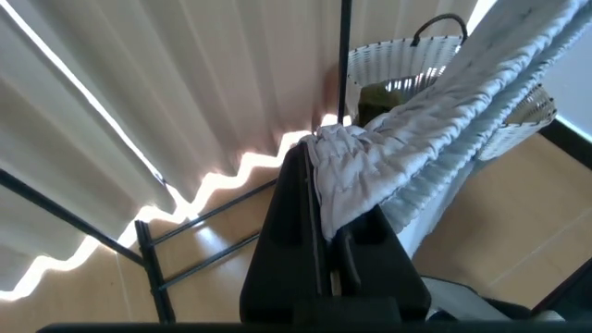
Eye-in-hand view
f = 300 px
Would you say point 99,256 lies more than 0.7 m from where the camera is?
yep
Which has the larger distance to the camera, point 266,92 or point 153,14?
point 266,92
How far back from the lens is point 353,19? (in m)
around 0.916 m
